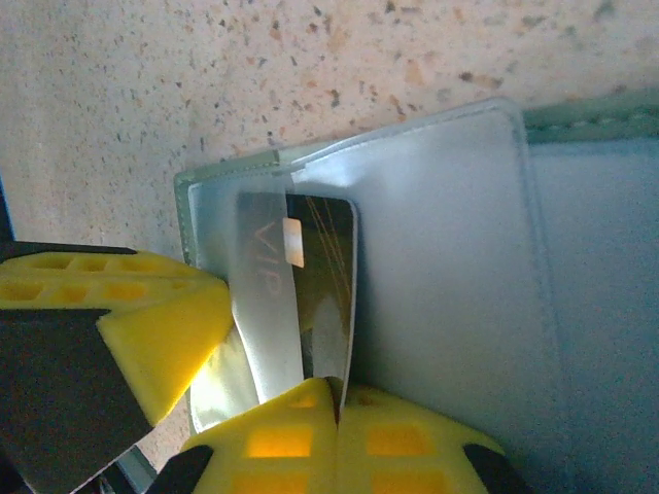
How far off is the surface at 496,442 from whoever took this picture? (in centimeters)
about 7.0 centimeters
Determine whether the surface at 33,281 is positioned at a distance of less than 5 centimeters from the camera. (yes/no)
no
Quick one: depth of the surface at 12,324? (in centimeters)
about 8.5 centimeters
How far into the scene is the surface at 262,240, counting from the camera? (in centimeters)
about 11.0 centimeters
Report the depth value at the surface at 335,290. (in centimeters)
about 8.9 centimeters
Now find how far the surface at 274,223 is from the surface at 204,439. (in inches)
about 2.2 inches
